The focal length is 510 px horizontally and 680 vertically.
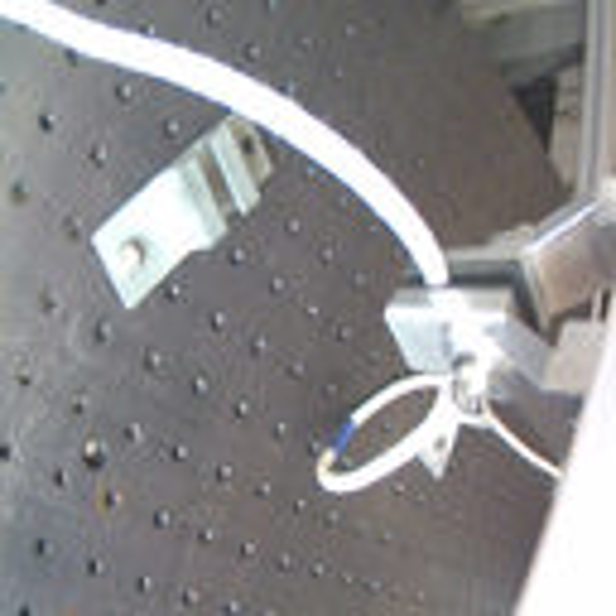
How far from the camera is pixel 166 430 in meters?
0.214

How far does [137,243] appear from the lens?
0.666 ft

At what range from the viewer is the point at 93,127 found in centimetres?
19.2

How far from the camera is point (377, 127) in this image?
0.938ft

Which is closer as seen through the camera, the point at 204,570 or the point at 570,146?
the point at 204,570

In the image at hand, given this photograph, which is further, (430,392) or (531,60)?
(531,60)

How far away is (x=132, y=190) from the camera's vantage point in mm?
204

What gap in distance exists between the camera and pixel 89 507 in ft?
0.636

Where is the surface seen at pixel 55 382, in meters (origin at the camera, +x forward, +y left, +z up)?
(0.186, 0.099, -0.023)

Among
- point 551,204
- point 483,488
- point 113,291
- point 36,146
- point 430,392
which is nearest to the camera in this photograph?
point 36,146

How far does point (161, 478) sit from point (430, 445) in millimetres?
179

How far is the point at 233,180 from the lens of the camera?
20.3 cm

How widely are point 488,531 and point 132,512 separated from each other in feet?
0.939

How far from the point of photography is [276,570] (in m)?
0.250

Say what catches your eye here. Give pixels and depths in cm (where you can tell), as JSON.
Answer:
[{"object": "cable", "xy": [291, 127]}, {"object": "fixture", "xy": [180, 204], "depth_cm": 20.2}]

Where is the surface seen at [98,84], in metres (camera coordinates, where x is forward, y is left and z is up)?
(0.193, 0.086, 0.070)

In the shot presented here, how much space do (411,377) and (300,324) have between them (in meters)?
0.082

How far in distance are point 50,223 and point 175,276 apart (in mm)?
57
